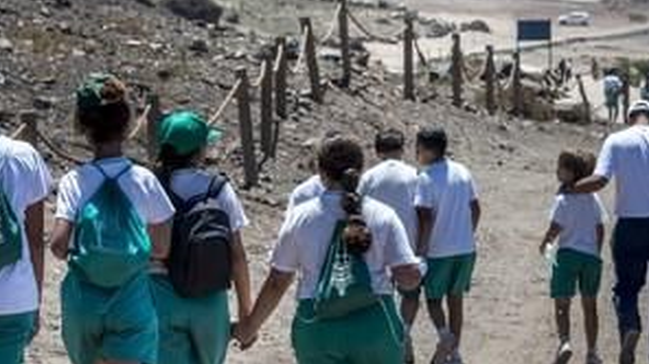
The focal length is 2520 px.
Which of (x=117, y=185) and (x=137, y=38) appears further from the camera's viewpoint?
(x=137, y=38)

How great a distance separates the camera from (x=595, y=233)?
1578 centimetres

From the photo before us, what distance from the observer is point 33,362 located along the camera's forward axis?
1513 cm

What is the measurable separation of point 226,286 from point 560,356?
646cm

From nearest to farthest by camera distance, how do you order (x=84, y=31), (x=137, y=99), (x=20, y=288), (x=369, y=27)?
1. (x=20, y=288)
2. (x=137, y=99)
3. (x=84, y=31)
4. (x=369, y=27)

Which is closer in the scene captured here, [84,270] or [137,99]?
[84,270]

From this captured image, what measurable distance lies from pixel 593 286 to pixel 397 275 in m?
6.01

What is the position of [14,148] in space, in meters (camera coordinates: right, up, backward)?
(-1.09, 0.12, -8.88)

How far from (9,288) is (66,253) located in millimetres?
469

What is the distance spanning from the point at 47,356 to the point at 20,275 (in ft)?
21.5

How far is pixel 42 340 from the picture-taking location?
15849 mm

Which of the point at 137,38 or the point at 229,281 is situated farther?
the point at 137,38

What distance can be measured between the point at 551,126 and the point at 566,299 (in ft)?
73.6

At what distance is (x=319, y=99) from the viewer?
30.4 meters

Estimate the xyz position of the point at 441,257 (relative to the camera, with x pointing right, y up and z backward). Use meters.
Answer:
(0.70, -0.45, -15.16)

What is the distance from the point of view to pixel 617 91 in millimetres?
44082

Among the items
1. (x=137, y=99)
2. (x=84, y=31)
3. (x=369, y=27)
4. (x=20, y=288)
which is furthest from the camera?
(x=369, y=27)

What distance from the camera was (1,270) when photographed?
8.84 metres

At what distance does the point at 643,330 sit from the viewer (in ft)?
57.9

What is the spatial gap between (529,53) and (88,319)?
59.6m

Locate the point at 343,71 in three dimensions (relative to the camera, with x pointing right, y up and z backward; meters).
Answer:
(0.25, 1.46, -33.26)

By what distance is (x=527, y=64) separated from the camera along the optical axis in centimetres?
6141

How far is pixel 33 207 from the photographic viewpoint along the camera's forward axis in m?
8.93
